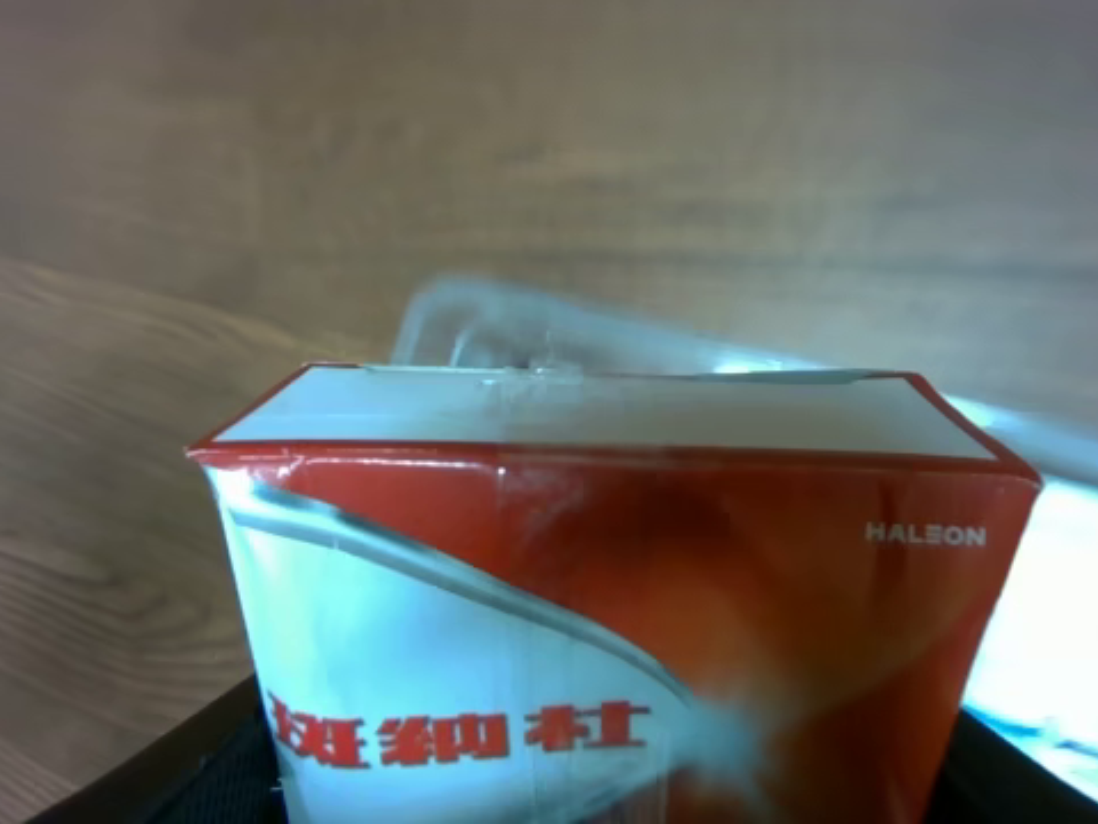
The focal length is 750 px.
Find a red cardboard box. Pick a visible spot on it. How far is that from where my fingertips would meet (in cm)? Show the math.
Where the fingertips would meet: at (575, 681), depth ≈ 9.5 cm
Red cardboard box: at (616, 587), depth ≈ 6.3 cm
Ahead = object depth - fingertip depth = 6.3 - 9.5 = -3.2 cm
Right of the fingertips ≈ 0.4 cm
Down from the fingertips ≈ -2.0 cm
Total distance = √(ahead² + right² + down²) = √((-3.2)² + 0.4² + (-2.0)²) = 3.8 cm
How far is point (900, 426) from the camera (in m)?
0.068
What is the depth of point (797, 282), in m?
0.336
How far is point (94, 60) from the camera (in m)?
0.476
